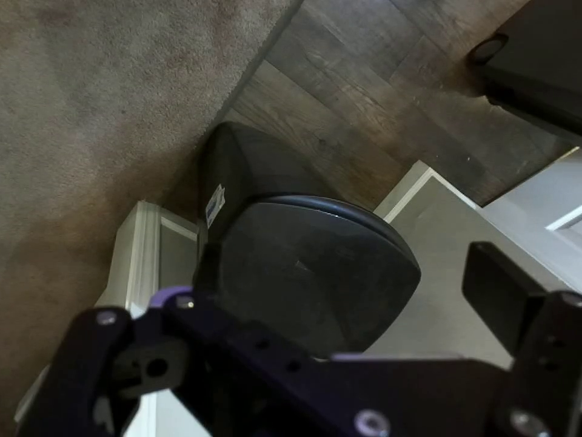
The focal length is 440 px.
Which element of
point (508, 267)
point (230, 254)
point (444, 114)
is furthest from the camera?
point (444, 114)

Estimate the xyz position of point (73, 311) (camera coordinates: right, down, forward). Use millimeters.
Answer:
(-681, 291, 1351)

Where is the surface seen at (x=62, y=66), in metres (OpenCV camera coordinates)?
(-0.539, -0.358, 1.019)

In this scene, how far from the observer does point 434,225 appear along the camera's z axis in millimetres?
1304

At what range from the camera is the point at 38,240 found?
3.955ft

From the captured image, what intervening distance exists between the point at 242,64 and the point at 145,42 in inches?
9.45

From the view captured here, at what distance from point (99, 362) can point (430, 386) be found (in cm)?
6.7

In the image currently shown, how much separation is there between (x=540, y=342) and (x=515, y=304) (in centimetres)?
4.0

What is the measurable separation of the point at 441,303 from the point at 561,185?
2.424ft

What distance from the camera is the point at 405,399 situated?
8.6 cm

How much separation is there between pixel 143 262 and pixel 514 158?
127.8 cm

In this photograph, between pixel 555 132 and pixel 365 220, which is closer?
pixel 365 220

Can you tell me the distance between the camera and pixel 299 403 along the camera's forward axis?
75mm

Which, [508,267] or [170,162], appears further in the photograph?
[170,162]

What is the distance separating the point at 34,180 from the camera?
1126 millimetres

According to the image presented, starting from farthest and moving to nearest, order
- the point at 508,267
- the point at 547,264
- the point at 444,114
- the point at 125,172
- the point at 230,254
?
the point at 444,114
the point at 125,172
the point at 547,264
the point at 230,254
the point at 508,267

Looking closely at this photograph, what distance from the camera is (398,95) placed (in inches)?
52.63

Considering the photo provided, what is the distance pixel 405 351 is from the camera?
44.41 inches

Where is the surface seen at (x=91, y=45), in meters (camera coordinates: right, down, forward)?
(-0.465, -0.405, 1.014)

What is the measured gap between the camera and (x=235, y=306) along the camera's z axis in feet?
2.478

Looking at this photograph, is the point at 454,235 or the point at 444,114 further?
the point at 444,114

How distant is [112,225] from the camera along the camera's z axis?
4.088 ft

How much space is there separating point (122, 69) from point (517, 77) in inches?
37.78
